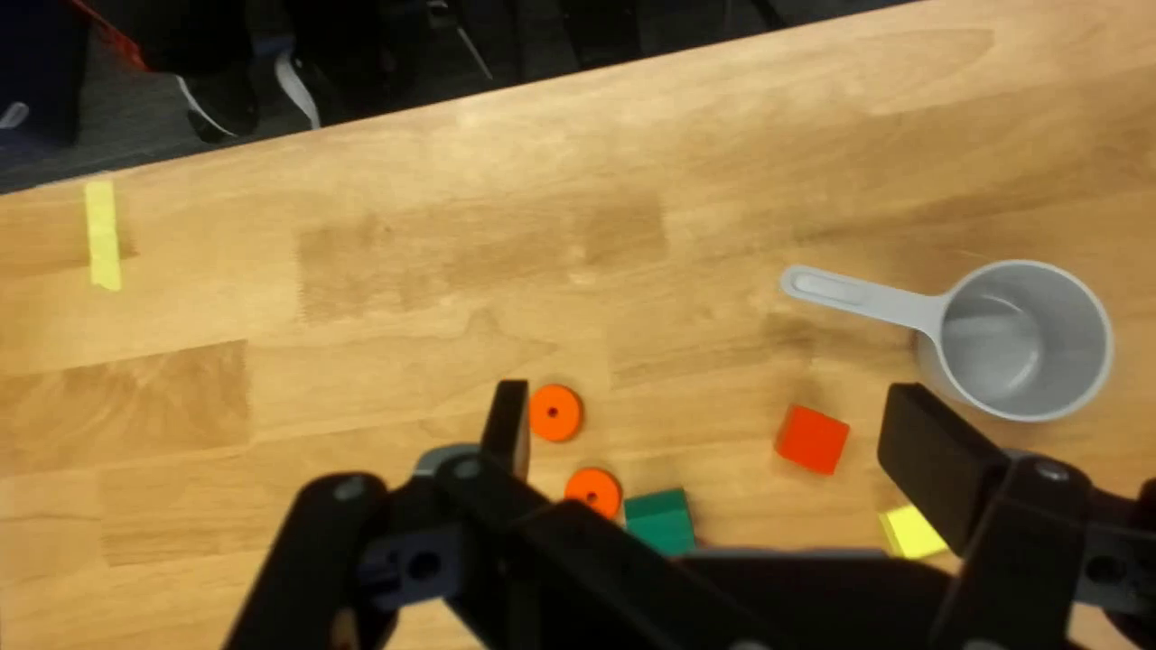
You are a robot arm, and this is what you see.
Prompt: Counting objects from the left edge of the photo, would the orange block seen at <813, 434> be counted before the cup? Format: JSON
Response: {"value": "yes"}

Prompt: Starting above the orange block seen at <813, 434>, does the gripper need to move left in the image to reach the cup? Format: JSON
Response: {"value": "no"}

